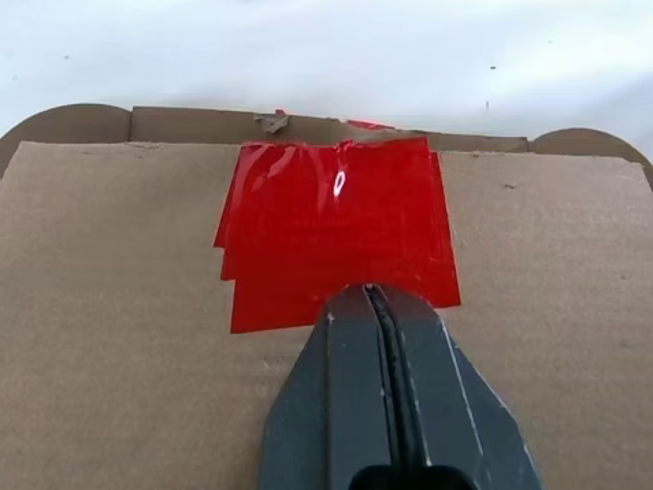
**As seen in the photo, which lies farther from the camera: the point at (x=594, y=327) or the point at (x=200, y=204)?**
point at (x=200, y=204)

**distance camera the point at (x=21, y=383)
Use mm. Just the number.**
96

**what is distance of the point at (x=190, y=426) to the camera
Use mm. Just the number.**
90

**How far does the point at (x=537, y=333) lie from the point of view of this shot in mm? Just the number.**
102

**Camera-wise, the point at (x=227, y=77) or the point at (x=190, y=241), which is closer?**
point at (x=190, y=241)

